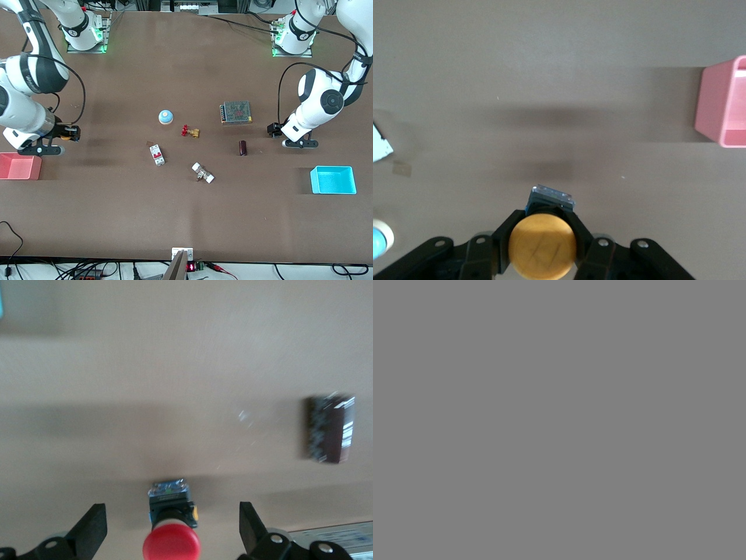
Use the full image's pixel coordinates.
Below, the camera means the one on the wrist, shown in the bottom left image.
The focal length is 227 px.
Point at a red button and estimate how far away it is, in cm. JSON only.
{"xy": [171, 537], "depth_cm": 14.0}
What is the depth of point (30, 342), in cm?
18.2
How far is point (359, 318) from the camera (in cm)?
20.2
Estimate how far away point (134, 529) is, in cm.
22.1
